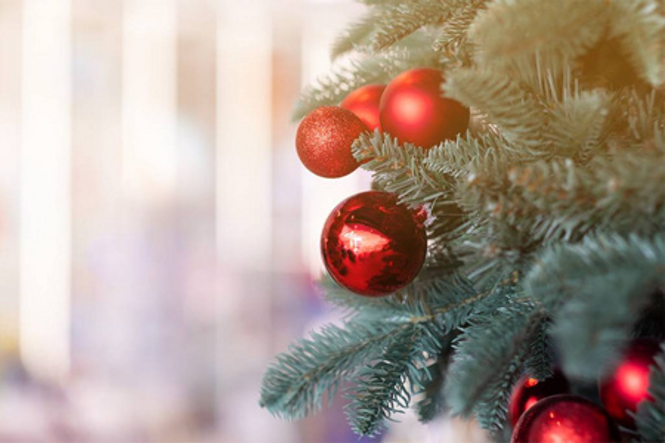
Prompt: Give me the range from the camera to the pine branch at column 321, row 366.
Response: Around 49.9 cm

